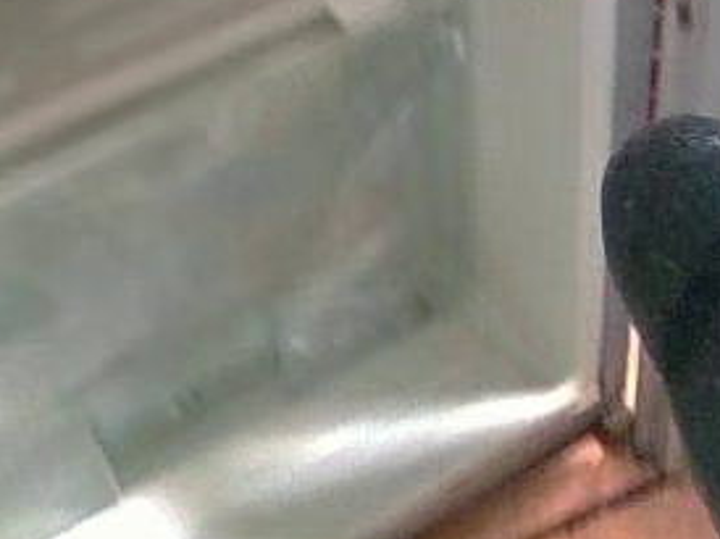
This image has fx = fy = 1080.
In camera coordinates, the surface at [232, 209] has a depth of 52 cm.
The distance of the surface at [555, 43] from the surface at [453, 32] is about 7 cm.
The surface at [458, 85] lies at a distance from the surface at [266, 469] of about 24 cm.
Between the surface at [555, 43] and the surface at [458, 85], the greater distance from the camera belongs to the surface at [458, 85].
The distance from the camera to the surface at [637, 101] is 46 cm.
